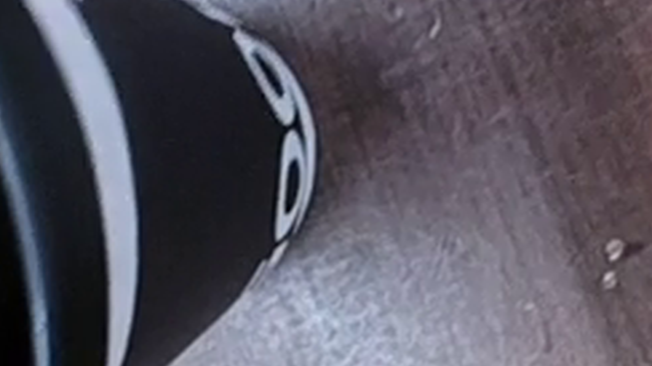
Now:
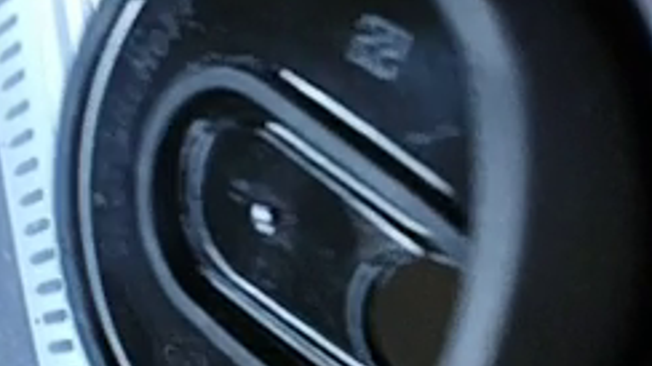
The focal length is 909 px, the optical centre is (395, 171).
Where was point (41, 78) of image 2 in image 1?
out of view
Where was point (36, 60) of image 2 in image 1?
out of view
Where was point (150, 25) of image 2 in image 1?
moved
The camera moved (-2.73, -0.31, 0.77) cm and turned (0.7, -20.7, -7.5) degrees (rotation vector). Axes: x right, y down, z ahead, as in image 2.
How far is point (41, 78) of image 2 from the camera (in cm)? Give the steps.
In image 1: out of view, so can't triangulate
Depth ≈ 30.7 cm
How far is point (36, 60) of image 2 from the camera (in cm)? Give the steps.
In image 1: out of view, so can't triangulate
Depth ≈ 30.8 cm
